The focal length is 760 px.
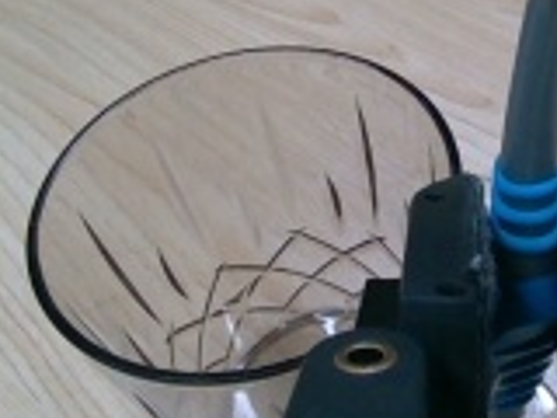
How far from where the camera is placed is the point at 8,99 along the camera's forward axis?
0.34m

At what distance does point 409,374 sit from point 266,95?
0.360 feet

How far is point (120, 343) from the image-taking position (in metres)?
0.16

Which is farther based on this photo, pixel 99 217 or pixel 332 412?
pixel 99 217

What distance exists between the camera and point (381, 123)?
0.537ft

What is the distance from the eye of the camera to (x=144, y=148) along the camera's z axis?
0.17 metres

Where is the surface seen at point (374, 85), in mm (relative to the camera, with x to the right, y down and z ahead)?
(20, -26, 158)

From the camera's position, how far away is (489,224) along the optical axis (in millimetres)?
94

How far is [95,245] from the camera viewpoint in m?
0.16

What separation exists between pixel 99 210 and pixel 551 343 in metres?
0.10

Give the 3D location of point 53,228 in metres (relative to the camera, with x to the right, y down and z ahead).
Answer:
(-0.039, 0.004, 0.151)

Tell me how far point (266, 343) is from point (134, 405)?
41mm

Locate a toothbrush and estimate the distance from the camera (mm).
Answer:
(541,74), 81 mm

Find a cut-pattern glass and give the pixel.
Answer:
(228,217)

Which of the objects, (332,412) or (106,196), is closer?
(332,412)

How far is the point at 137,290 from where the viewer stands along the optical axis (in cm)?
18.0

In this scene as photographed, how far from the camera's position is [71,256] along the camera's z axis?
0.15m

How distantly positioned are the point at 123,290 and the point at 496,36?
0.20 m

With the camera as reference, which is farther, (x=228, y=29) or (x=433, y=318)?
(x=228, y=29)
